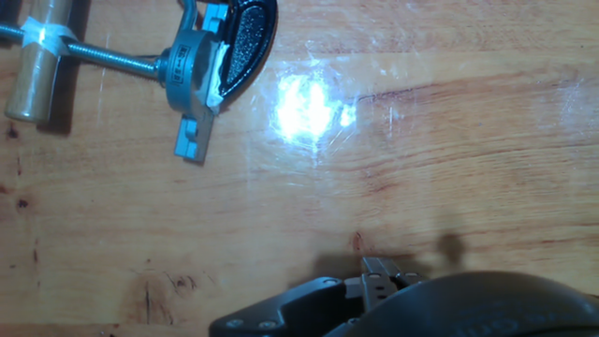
What is the depth value of the surface at x=398, y=259?

That's 16.8 in.

Please report the distance between the lens and the surface at x=68, y=46.

It's 16.0 in away.

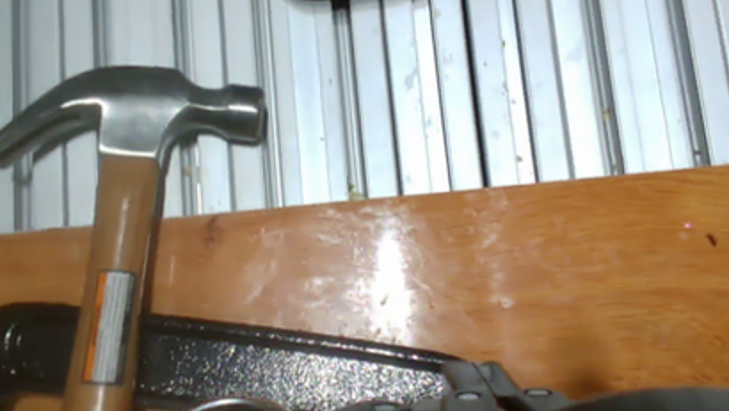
What is the depth value of the surface at x=411, y=73?

That's 17.5 in.

Please report the distance between the lens and the surface at x=619, y=82.

It's 17.5 in away.

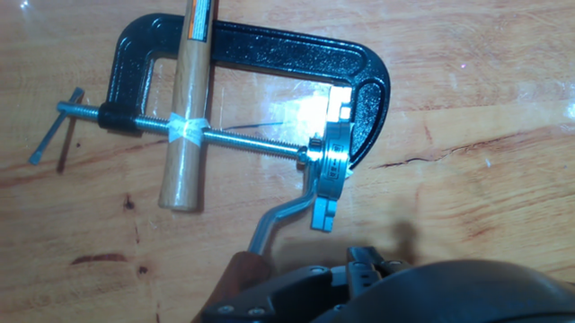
What is the depth value of the surface at x=56, y=161?

That's 17.7 in.

Please report the distance between the lens and the surface at x=181, y=184.

It's 15.4 in away.

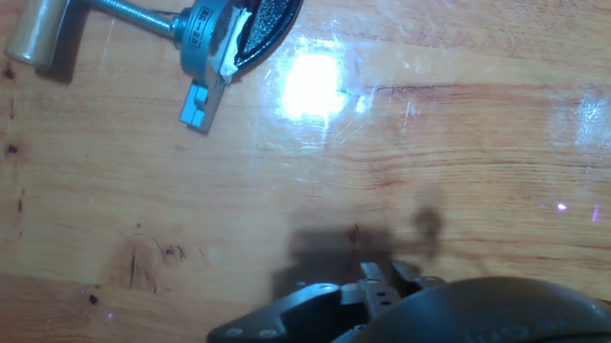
What is the depth value of the surface at x=74, y=323?

That's 17.0 in.

Please report the distance between the lens and the surface at x=221, y=260.

It's 16.9 in away.

